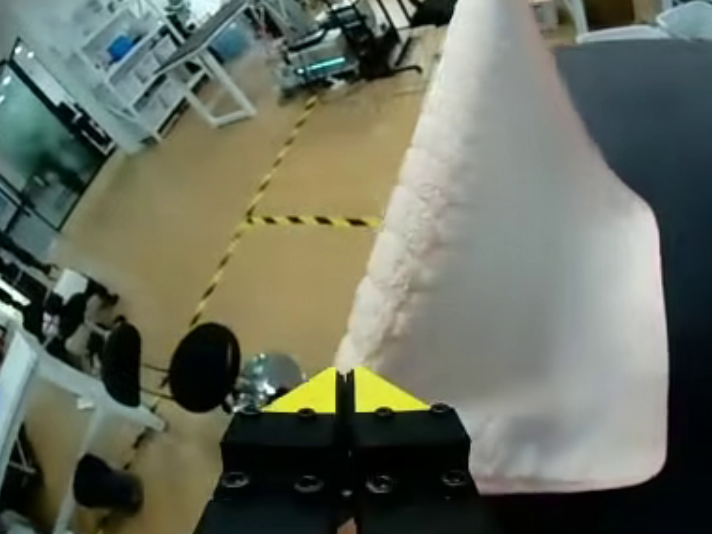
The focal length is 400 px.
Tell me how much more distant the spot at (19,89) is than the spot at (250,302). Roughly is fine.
About 3 feet further away.
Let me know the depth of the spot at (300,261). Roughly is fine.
It's about 6 feet away.
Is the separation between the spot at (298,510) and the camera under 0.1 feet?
no
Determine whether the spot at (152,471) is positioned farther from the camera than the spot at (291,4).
no
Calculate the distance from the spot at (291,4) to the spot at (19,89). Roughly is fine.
It's about 10 feet.
